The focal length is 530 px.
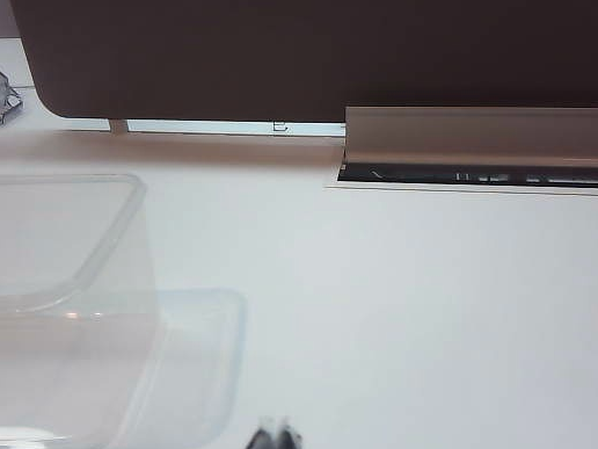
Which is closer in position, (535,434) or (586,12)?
(535,434)

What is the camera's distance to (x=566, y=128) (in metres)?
0.59

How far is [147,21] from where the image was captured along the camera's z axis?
2.065 ft

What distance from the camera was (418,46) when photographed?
59.1 centimetres

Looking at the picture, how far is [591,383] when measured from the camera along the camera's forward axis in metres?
0.30

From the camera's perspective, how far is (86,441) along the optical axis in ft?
0.93

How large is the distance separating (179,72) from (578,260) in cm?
48.9

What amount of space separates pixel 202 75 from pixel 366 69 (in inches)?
7.87

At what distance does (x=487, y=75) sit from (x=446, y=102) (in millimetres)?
52

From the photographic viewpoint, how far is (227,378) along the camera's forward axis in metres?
0.32

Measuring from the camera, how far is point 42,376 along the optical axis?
0.33m

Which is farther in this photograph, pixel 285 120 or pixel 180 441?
pixel 285 120

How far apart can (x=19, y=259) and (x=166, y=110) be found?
35.3 centimetres

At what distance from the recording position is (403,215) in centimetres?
49.6

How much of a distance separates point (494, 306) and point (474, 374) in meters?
0.07

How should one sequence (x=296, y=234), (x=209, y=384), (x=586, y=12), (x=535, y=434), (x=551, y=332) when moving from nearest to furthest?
(x=535, y=434), (x=209, y=384), (x=551, y=332), (x=296, y=234), (x=586, y=12)

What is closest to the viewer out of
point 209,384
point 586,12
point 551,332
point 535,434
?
point 535,434

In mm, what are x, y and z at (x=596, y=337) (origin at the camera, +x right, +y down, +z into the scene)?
(194, 73, 336)

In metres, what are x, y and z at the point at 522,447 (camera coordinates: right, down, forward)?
(0.115, 0.115, 0.266)

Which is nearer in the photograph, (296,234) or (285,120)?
(296,234)

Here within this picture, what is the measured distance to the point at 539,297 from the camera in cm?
37.6

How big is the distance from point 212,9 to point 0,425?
477 mm

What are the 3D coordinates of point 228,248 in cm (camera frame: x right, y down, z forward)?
(-6.0, 2.1, 45.4)
